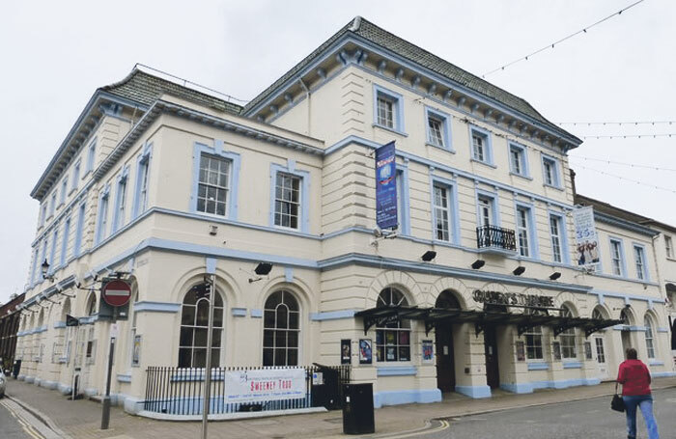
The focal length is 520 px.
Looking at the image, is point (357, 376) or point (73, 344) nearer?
point (357, 376)

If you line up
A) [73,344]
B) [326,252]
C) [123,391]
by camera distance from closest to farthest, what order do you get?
[123,391]
[326,252]
[73,344]

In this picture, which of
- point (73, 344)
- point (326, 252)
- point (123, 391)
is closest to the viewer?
point (123, 391)

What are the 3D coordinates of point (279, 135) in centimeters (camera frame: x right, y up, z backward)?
(-197, 283, -1759)

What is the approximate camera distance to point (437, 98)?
2031 centimetres

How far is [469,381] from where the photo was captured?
18.2m

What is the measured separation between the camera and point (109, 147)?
21.4 m

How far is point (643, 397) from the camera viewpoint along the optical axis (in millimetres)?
8398

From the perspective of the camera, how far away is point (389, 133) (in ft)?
60.3

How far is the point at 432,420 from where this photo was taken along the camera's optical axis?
1299cm

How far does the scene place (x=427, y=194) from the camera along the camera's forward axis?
18.9 meters

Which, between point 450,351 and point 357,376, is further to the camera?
point 450,351

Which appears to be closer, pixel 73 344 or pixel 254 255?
pixel 254 255

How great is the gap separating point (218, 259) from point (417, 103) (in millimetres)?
9472

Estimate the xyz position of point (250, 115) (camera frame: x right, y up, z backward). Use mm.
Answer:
(-3884, 4635, -23203)

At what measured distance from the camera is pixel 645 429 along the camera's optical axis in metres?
10.4

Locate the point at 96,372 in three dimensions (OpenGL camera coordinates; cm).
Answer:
(-825, -524, -1781)

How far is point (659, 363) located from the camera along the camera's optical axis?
28.1 m

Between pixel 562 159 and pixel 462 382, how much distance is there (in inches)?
507

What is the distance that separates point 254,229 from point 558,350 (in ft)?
45.7

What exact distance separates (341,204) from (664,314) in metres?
23.1

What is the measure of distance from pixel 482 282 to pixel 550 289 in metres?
4.64

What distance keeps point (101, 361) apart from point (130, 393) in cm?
444
